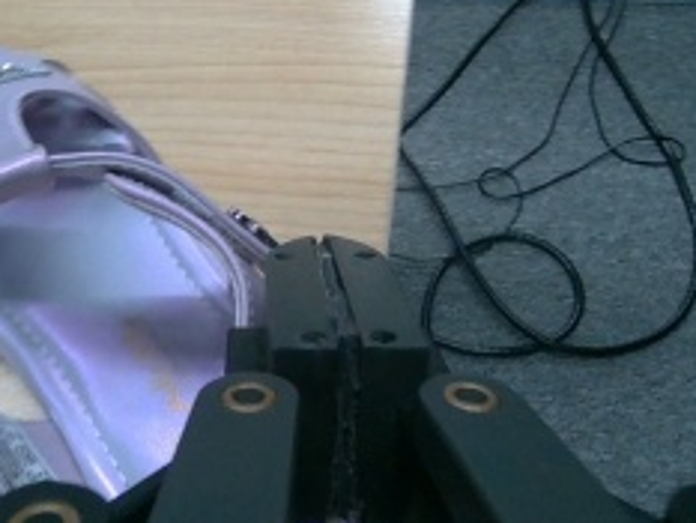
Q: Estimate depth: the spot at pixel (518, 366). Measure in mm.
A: ~841 millimetres
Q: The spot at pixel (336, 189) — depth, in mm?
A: ~187 millimetres
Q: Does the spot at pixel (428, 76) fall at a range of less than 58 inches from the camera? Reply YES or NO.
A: YES
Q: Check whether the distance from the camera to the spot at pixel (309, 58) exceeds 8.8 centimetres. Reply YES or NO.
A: YES
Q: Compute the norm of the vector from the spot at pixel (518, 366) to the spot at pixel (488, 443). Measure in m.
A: ~0.806 metres
